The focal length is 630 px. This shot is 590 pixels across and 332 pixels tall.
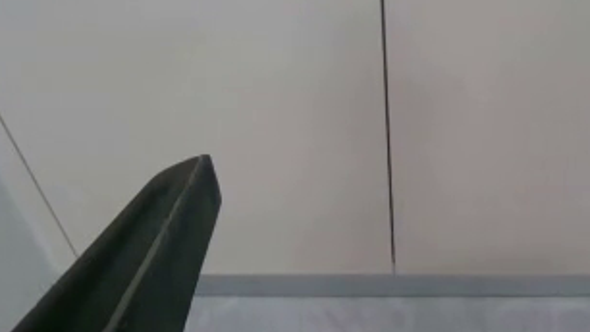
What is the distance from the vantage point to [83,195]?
0.742m

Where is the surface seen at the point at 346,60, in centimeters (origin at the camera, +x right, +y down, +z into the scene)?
(4.8, -9.5, 58.4)

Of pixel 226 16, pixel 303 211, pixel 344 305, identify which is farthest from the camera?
pixel 344 305

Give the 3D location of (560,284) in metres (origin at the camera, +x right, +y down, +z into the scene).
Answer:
(0.373, 0.167, 0.835)

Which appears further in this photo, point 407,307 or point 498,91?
point 407,307

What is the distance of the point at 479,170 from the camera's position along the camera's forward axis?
0.654m

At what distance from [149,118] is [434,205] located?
0.313 metres

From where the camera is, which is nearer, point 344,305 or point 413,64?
point 413,64

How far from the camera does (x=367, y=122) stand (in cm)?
62.9

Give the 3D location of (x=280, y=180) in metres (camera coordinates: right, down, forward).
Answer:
(-0.013, 0.016, 0.696)

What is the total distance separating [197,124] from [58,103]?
130mm

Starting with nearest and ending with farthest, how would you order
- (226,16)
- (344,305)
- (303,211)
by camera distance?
(226,16) → (303,211) → (344,305)

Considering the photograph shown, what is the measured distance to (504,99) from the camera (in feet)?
1.929

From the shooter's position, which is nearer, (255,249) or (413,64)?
(413,64)

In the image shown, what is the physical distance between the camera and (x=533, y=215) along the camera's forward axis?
2.265ft

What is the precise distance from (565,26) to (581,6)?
0.068 ft

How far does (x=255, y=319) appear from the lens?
2.940 ft

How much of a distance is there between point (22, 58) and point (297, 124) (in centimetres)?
25.4

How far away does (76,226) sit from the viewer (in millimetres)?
777

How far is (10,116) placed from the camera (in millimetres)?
674

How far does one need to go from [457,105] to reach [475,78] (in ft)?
0.113

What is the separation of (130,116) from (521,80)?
1.251 feet

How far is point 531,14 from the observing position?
0.526 m
